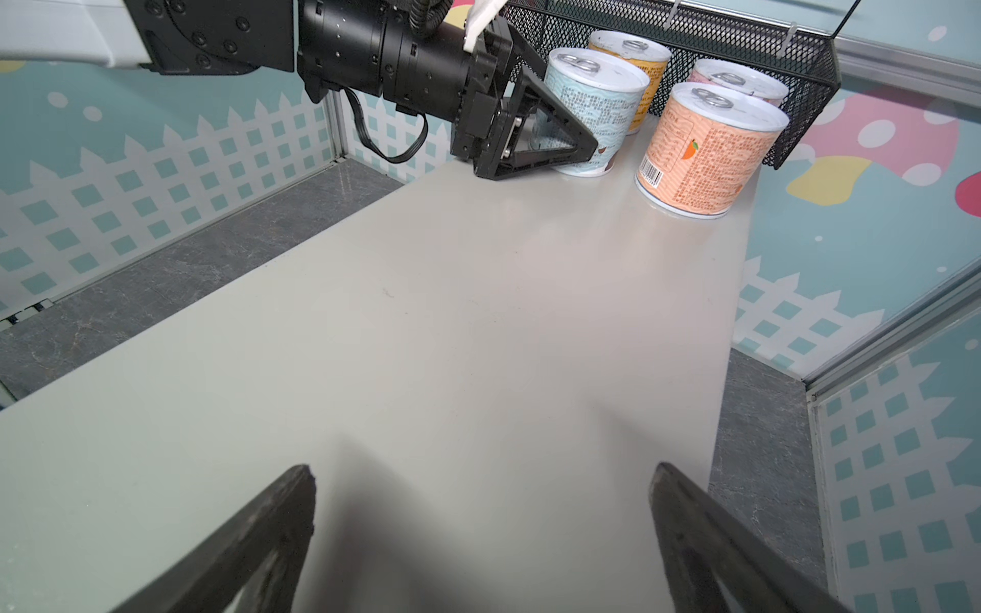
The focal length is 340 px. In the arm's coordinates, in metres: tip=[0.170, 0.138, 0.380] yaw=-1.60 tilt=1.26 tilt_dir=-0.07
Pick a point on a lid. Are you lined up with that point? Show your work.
Lid: pixel (717, 103)
Going straight down, the gripper lands at: (469, 515)
Gap right in the picture ≈ 0.164 m
Gap up in the picture ≈ 0.226 m
Picture right, in the arm's axes = (cos(yaw), sin(yaw)) = (cos(-1.60), sin(-1.60)) = (-0.029, -1.000)
Picture up, in the arm's axes = (-sin(yaw), cos(yaw)) = (1.000, -0.029)
Move = gap right * picture right + gap up * picture up = 0.164 * (-0.029, -1.000) + 0.226 * (1.000, -0.029) = (0.221, -0.171) m
Goal = tip + move = (0.170, 0.138) + (0.221, -0.171) = (0.391, -0.033) m
Distance to move = sqrt(0.221^2 + (-0.171)^2) = 0.279 m
Lined up (within 0.02 m)? 0.279 >= 0.02, so no
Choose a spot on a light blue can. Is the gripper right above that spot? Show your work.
Light blue can: pixel (598, 81)
Going straight down, the gripper lands at: (469, 515)
Gap right in the picture ≈ 0.079 m
Gap up in the picture ≈ 0.234 m
Picture right, in the arm's axes = (cos(yaw), sin(yaw)) = (cos(-1.60), sin(-1.60)) = (-0.029, -1.000)
Picture up, in the arm's axes = (-sin(yaw), cos(yaw)) = (1.000, -0.029)
Move = gap right * picture right + gap up * picture up = 0.079 * (-0.029, -1.000) + 0.234 * (1.000, -0.029) = (0.232, -0.086) m
Goal = tip + move = (0.170, 0.138) + (0.232, -0.086) = (0.402, 0.052) m
Distance to move = sqrt(0.232^2 + (-0.086)^2) = 0.247 m
Lined up (within 0.02 m)? 0.247 >= 0.02, so no
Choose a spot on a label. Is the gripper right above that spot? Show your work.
Label: pixel (706, 156)
Going straight down, the gripper lands at: (469, 515)
Gap right in the picture ≈ 0.150 m
Gap up in the picture ≈ 0.187 m
Picture right, in the arm's axes = (cos(yaw), sin(yaw)) = (cos(-1.60), sin(-1.60)) = (-0.029, -1.000)
Picture up, in the arm's axes = (-sin(yaw), cos(yaw)) = (1.000, -0.029)
Move = gap right * picture right + gap up * picture up = 0.150 * (-0.029, -1.000) + 0.187 * (1.000, -0.029) = (0.183, -0.155) m
Goal = tip + move = (0.170, 0.138) + (0.183, -0.155) = (0.353, -0.017) m
Distance to move = sqrt(0.183^2 + (-0.155)^2) = 0.240 m
Lined up (within 0.02 m)? 0.240 >= 0.02, so no
